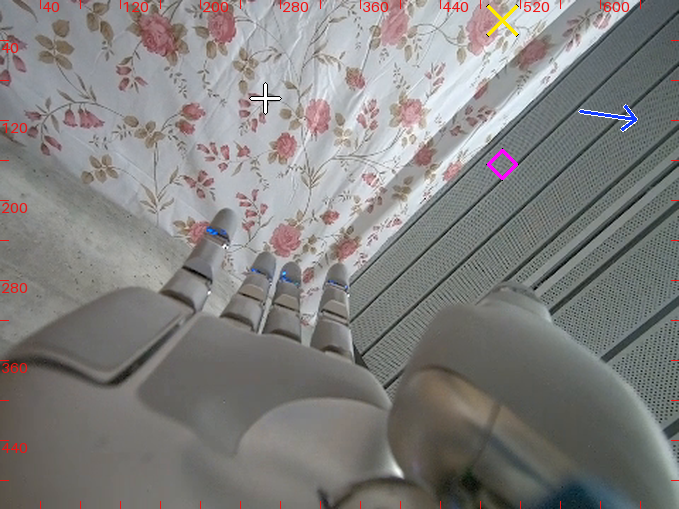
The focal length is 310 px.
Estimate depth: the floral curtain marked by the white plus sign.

61.8 cm

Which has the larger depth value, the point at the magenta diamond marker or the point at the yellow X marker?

the point at the magenta diamond marker

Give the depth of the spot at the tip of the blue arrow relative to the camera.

151.7 cm

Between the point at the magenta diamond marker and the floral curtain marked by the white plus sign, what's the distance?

152.7 cm

